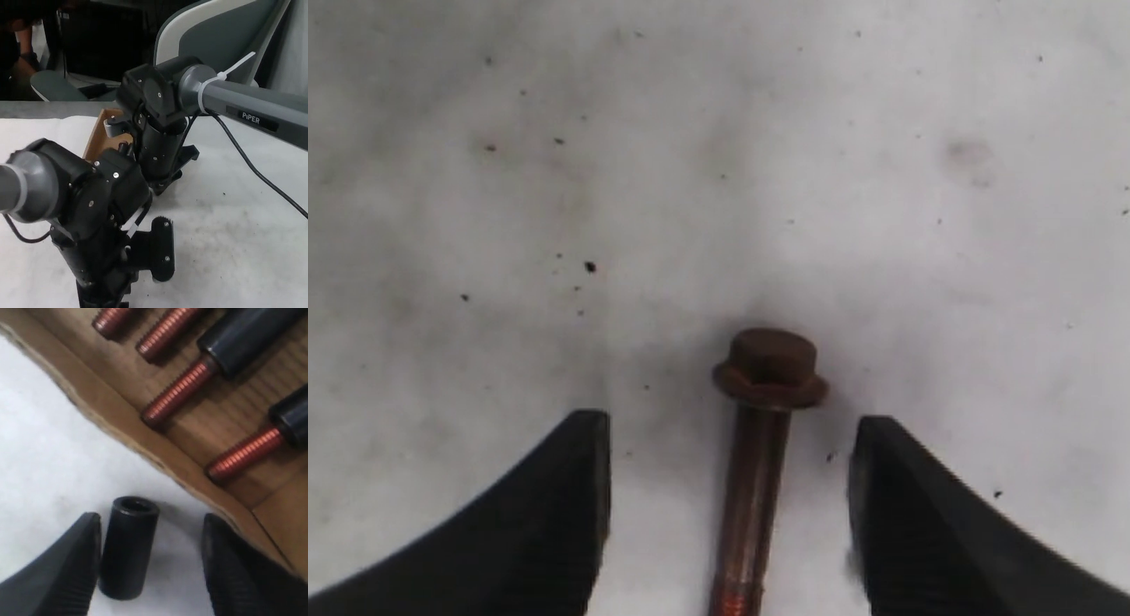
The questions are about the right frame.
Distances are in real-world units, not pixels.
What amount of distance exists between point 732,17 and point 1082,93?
0.063m

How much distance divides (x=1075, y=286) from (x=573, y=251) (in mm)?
91

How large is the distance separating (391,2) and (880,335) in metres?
0.102

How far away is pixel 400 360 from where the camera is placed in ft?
0.412

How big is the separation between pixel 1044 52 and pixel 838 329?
6.0 centimetres

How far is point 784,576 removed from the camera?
13.6 centimetres

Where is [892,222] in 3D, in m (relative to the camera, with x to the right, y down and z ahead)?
(0.031, -0.015, 0.124)

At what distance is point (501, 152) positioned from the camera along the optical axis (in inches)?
4.70

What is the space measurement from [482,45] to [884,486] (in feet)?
0.316

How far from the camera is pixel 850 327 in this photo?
12.7cm

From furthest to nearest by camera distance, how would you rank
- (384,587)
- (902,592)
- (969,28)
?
(969,28), (902,592), (384,587)

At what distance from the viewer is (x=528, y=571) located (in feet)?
0.256

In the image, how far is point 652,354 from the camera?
0.127 meters

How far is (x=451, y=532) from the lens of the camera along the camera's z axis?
79mm

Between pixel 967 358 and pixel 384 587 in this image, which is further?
pixel 967 358

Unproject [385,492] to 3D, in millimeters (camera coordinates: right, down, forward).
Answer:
(-61, 34, 130)

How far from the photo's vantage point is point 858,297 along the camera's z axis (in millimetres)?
126

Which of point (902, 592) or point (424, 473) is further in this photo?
point (424, 473)

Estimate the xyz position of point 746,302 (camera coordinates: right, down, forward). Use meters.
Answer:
(0.005, -0.001, 0.125)

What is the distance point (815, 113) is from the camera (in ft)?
0.393

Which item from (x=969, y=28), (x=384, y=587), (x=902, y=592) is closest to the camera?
(x=384, y=587)

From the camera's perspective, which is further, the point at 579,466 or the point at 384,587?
the point at 579,466

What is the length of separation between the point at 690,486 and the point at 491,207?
63 millimetres
